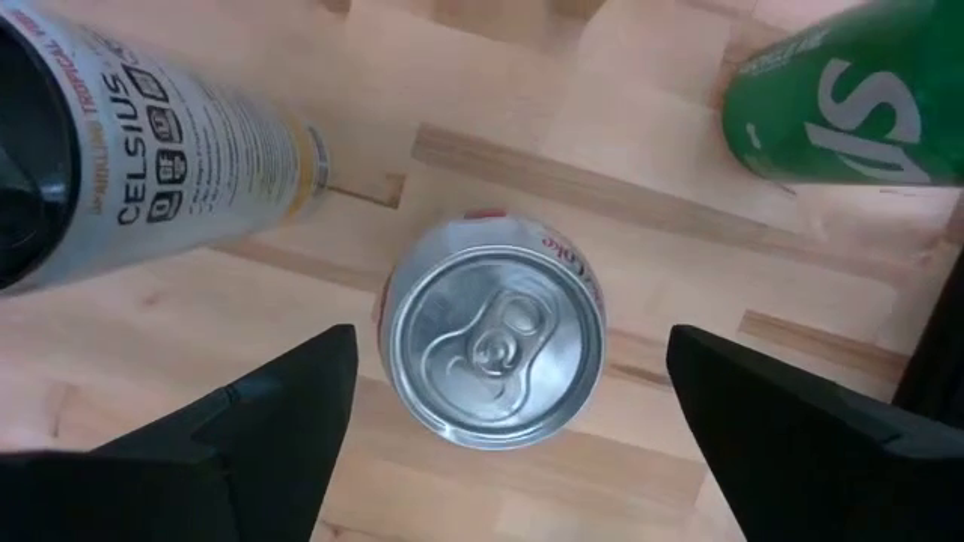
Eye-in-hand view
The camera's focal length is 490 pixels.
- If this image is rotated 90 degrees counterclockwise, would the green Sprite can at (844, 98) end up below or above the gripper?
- Above
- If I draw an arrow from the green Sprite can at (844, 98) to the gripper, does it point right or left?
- Left
